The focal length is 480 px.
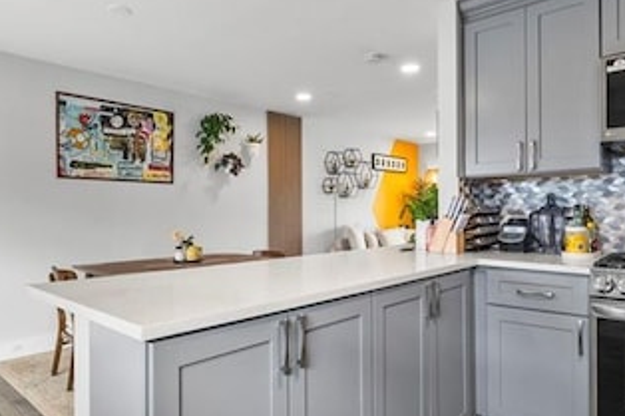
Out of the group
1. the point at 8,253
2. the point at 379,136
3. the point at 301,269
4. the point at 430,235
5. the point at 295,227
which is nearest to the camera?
the point at 301,269

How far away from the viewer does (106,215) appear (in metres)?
4.43

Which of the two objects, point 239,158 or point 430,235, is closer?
point 430,235

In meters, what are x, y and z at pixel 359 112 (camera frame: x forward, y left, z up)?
(6.24, -0.60, 1.26)

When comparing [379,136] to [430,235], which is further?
[379,136]

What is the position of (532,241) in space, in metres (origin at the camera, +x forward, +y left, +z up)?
(2.89, -1.31, -0.20)

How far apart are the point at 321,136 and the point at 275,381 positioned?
5.62 metres

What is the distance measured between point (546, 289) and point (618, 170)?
0.92 m

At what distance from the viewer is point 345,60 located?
4.09 meters

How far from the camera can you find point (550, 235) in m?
2.81

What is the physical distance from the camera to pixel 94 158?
4321 millimetres

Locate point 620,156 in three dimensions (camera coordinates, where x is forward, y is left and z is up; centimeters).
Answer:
(264, -167, 29)

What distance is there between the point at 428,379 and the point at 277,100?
407 centimetres

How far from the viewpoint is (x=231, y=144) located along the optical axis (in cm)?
557

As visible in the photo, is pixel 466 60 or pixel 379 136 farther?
pixel 379 136

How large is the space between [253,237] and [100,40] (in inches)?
118

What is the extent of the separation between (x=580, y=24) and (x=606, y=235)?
44.9 inches

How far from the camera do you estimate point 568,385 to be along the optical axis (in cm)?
221

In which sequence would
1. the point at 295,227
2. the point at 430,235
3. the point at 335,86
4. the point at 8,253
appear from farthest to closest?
the point at 295,227, the point at 335,86, the point at 8,253, the point at 430,235

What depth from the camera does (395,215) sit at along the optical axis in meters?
8.30

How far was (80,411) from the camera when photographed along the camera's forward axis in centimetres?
131

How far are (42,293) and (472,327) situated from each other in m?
1.97

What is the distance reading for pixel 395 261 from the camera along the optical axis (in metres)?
2.32
